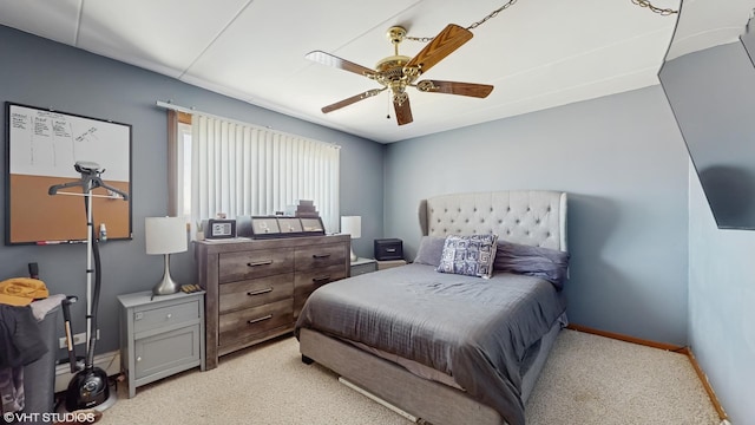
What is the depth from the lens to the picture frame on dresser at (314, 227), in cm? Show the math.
Opposite edges: (301, 226), (323, 226)
Real size across the line of sight ≈ 25.6 cm
Size in the image = 323 − 301 = 22 px
Focal length ≈ 280 px
Depth = focal length × real size / size in the image = 280 × 25.6 / 22 = 325.8 cm
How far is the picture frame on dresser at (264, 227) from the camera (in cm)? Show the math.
Opposite edges: (251, 227), (279, 227)
Real size across the line of sight ≈ 28.4 cm
Size in the image = 279 − 251 = 28 px
Depth = focal length × real size / size in the image = 280 × 28.4 / 28 = 284.0 cm
